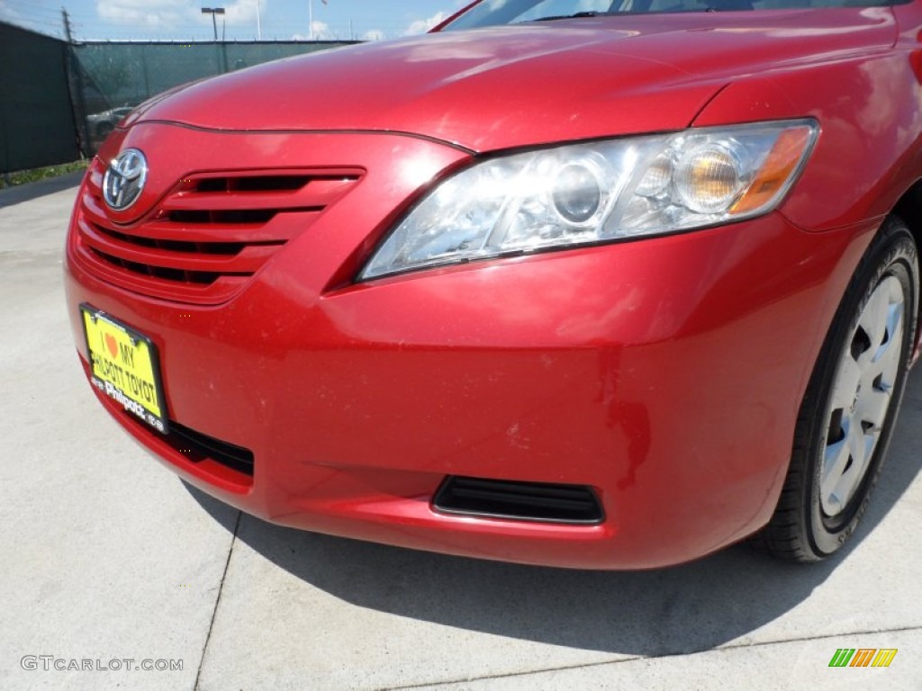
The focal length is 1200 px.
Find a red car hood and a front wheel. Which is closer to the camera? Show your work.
Red car hood: at (528, 75), depth: about 196.5 cm
Front wheel: at (850, 403), depth: about 219.1 cm
Comparison: 196.5 < 219.1
Answer: red car hood
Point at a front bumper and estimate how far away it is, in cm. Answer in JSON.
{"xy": [497, 377], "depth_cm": 177.1}
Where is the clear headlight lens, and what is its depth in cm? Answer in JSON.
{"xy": [600, 193], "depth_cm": 181.0}
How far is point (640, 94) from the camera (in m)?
1.855
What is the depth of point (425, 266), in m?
1.820
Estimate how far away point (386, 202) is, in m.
1.847
